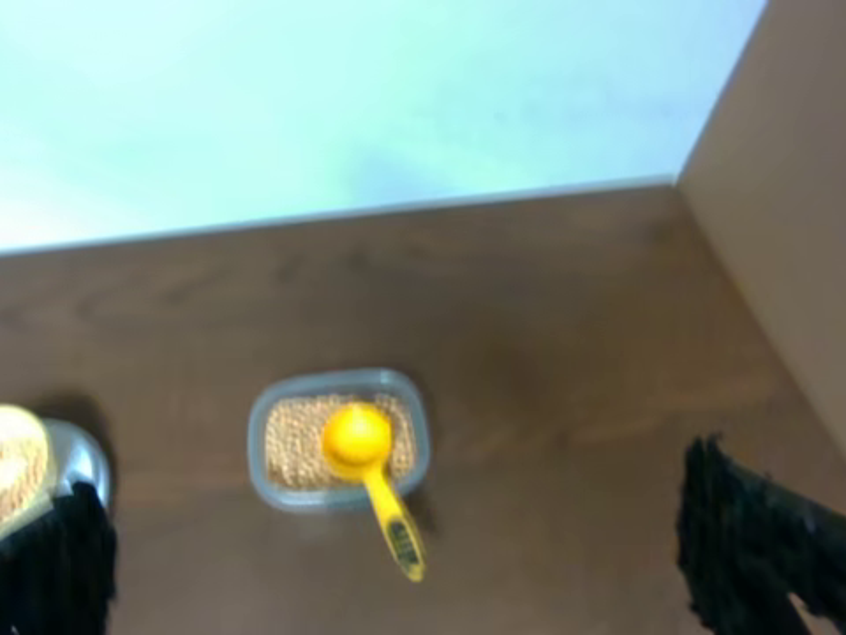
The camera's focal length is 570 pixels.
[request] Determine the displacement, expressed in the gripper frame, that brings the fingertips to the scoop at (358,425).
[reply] Move the gripper 1.8 cm to the left, 24.3 cm down and 36.8 cm forward.
